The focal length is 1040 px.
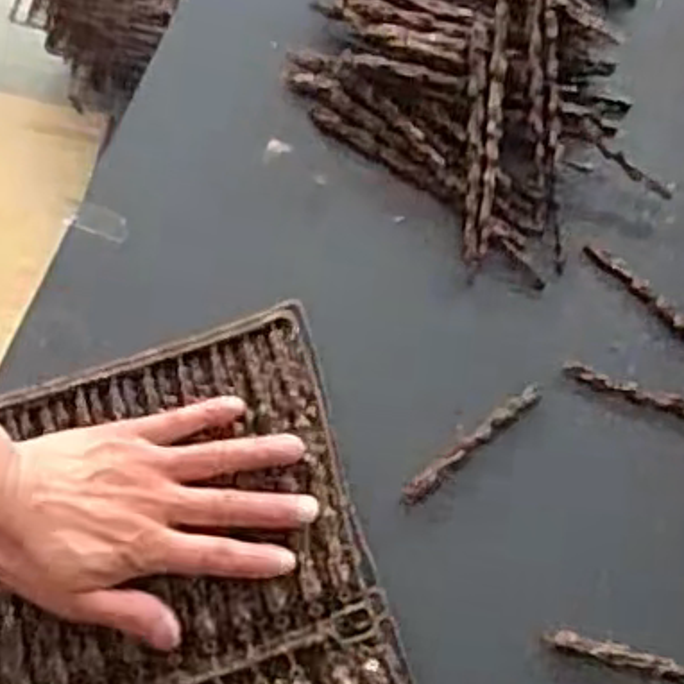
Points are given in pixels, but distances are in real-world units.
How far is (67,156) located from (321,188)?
0.821 metres

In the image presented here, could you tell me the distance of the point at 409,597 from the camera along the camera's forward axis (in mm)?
596

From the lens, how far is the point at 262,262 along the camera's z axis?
0.633m

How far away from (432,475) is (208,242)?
19.7cm

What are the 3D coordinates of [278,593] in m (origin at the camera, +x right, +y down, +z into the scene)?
(-0.034, 0.133, 0.551)

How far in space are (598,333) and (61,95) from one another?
1039 mm

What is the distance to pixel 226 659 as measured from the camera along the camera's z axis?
54.3 cm

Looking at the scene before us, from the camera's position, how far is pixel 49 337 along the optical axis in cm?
60.3

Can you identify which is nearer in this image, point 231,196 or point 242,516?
point 242,516

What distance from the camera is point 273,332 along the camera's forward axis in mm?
599

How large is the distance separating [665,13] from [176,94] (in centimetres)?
31.5

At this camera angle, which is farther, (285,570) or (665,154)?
(665,154)

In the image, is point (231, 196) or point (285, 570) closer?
point (285, 570)

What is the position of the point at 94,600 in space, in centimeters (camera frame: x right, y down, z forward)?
(-12.5, 13.0, 52.6)

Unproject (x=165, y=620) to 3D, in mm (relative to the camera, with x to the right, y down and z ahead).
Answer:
(-90, 143, 535)

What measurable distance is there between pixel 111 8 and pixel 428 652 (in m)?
0.864

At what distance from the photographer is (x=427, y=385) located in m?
0.598

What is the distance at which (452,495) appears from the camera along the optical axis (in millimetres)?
592

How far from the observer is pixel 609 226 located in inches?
24.92

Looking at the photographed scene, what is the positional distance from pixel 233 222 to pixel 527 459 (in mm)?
228

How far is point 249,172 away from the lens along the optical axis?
64.8 centimetres
